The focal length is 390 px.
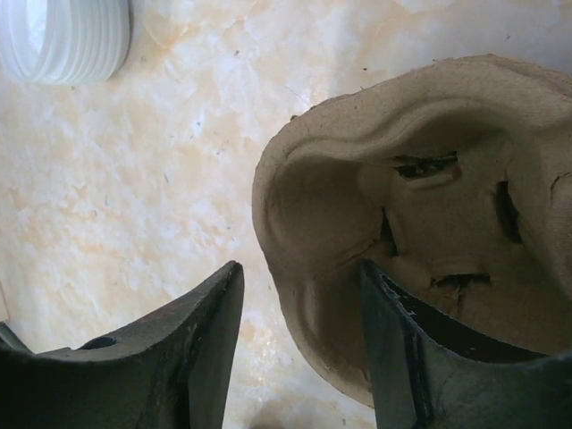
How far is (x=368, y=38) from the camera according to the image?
0.18m

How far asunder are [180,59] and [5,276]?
0.47 m

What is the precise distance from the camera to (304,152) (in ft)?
0.38

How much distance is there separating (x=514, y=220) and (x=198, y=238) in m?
0.21

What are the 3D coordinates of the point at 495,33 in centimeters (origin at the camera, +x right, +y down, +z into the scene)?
(8.3, -7.2, 14.8)

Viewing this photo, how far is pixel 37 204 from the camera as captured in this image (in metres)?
0.43

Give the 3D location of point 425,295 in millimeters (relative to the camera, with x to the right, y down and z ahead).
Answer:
(53, 30, 142)

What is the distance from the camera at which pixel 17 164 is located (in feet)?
1.44

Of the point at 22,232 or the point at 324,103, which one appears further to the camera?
the point at 22,232

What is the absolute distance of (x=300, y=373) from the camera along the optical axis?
0.26 meters

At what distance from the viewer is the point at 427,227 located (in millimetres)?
139

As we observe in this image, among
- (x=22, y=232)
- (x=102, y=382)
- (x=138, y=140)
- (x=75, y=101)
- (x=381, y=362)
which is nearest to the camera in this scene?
(x=102, y=382)

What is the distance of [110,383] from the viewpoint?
5.1 cm

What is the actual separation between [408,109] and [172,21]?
0.21 m

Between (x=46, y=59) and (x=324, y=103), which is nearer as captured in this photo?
(x=324, y=103)

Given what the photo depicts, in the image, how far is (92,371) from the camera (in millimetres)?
47

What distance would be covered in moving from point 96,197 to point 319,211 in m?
0.28
